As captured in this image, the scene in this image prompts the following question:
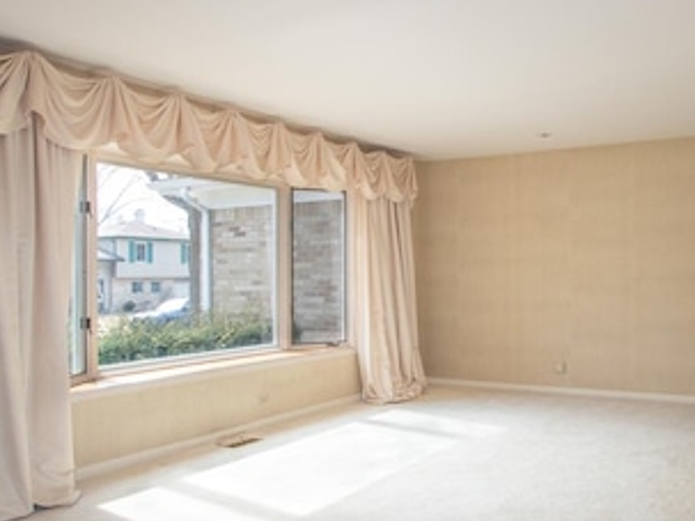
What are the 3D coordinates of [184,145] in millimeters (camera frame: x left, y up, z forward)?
(1071, 785, 4911)

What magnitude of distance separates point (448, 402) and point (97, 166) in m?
3.61

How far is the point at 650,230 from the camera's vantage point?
603cm

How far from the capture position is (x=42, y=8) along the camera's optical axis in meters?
3.55

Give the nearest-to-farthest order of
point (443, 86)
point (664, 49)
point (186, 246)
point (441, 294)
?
1. point (664, 49)
2. point (443, 86)
3. point (186, 246)
4. point (441, 294)

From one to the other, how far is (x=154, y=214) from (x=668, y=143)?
4552 millimetres

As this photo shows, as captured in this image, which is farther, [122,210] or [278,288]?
[278,288]

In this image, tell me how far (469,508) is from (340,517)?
678 millimetres

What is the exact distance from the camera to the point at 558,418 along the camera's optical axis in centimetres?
547

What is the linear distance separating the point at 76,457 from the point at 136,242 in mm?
1526

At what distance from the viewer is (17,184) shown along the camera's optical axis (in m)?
4.06

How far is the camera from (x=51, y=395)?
4135mm

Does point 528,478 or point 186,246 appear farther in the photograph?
point 186,246

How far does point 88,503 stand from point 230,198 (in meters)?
2.76

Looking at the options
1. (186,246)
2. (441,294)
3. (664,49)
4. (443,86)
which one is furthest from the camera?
(441,294)

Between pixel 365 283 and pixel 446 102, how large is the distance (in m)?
2.19

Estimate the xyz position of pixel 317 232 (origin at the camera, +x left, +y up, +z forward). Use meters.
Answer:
(0.24, 0.26, 6.66)

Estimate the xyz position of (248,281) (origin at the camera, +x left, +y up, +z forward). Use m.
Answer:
(0.81, -0.19, 6.12)

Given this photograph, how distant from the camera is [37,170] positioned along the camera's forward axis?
13.6ft

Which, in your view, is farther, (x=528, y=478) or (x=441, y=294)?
(x=441, y=294)

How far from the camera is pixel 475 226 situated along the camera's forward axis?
7219 mm

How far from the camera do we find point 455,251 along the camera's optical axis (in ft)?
24.2

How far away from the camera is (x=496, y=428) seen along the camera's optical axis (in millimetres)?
5288
